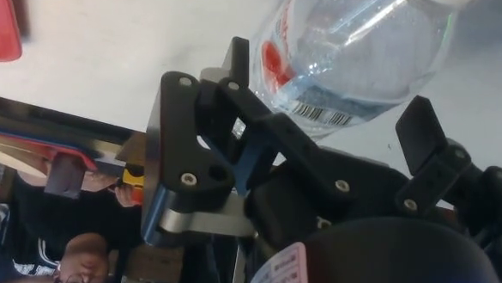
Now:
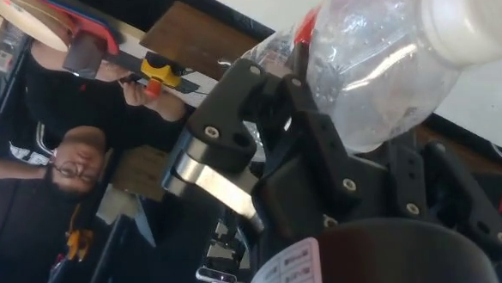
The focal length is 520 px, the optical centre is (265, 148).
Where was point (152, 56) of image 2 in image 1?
[131, 166]
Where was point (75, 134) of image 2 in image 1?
[76, 244]
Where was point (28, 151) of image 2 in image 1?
[33, 266]
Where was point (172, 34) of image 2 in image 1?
[141, 151]
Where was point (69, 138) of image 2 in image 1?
[71, 250]
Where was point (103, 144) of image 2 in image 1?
[105, 250]
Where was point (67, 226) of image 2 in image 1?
out of view
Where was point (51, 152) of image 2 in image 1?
[56, 264]
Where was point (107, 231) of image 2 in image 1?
out of view
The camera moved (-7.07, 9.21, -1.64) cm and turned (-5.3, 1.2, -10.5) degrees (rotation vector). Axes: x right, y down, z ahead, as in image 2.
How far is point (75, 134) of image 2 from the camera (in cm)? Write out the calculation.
In image 1: (76, 244)
Lens distortion: small
Without the rotation = (76, 244) rotated by (5.3, -1.2, 10.5) degrees = (56, 159)
Shift in y = 159 − 134 = 25 px
Pixels from centre = 159 − 148 = 11 px
Depth = (focal length × move down − pixels from centre × move ahead) / shift = (520 × 9.21 − 11 × (-1.64)) / 25 = (4789.2 − (-18.04)) / 25 = 4807.24 / 25 = 192.3 cm
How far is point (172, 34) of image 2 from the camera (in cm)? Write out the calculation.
In image 1: (141, 151)
Lens distortion: small
Without the rotation = (141, 151) rotated by (5.3, -1.2, 10.5) degrees = (135, 79)
Shift in y = 79 − 34 = 45 px
Pixels from centre = 79 − 148 = -69 px
Depth = (focal length × move down − pixels from centre × move ahead) / shift = (520 × 9.21 − (-69) × (-1.64)) / 45 = (4789.2 − 113.16) / 45 = 4676.04 / 45 = 103.9 cm
